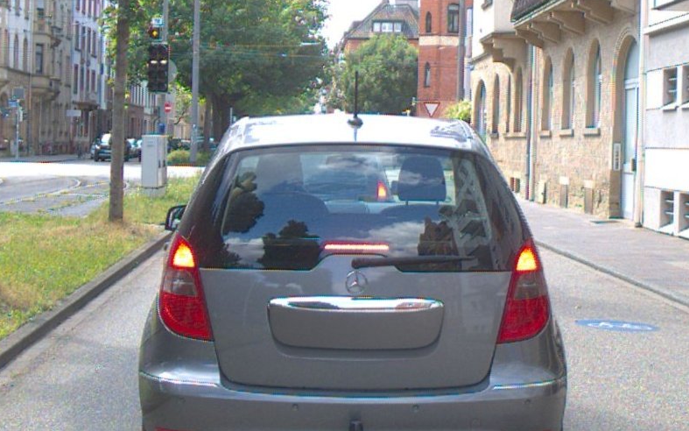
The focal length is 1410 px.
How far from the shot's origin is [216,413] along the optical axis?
17.8ft

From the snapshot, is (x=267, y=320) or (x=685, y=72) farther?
(x=685, y=72)

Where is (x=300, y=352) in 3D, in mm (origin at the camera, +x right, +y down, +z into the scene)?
(-166, 499, 5456)

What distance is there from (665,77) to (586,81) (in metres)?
7.04

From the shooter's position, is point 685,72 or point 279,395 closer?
point 279,395

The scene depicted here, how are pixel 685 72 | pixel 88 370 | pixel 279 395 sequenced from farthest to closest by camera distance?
pixel 685 72
pixel 88 370
pixel 279 395

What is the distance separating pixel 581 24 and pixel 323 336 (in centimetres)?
2791

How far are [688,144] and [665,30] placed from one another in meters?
2.55

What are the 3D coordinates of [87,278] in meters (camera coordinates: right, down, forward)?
(-2.55, 0.59, 14.14)

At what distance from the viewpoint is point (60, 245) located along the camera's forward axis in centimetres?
1790

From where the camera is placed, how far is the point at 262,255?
5.50m

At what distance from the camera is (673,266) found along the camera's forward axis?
18.4 metres

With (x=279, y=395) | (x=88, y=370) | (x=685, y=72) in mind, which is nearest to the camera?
(x=279, y=395)

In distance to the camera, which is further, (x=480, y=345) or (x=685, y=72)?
(x=685, y=72)

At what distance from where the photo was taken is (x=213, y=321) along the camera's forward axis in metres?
5.54

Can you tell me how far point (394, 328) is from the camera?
5.48 meters

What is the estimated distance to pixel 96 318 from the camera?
12.0 m

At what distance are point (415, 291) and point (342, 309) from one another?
303 millimetres

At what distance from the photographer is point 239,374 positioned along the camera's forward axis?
5.57m

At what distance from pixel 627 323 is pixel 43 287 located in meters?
5.18

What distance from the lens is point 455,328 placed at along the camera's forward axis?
5.54 meters

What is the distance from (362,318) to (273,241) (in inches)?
22.2

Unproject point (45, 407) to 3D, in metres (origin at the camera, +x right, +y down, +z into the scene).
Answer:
(-1.69, 1.03, 8.08)
